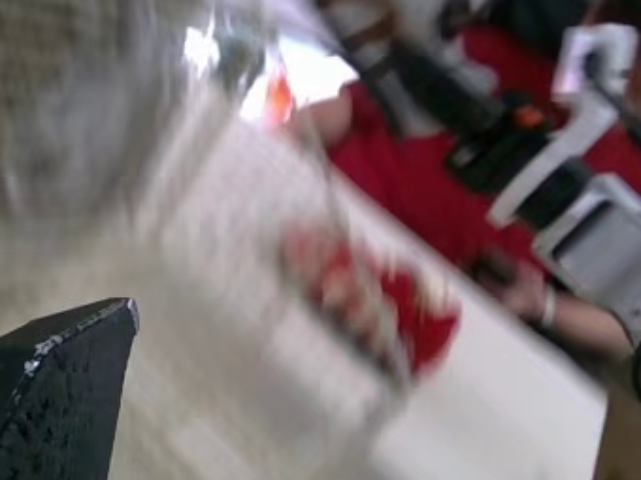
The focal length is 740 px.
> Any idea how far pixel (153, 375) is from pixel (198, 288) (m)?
0.090 metres.
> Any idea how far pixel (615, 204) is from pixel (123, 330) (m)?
0.349 metres.
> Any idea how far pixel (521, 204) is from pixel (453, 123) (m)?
0.056 metres.
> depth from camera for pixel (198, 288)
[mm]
436 millimetres.
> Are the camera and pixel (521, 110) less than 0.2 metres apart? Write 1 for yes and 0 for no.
0
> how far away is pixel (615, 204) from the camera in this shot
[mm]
395 millimetres.
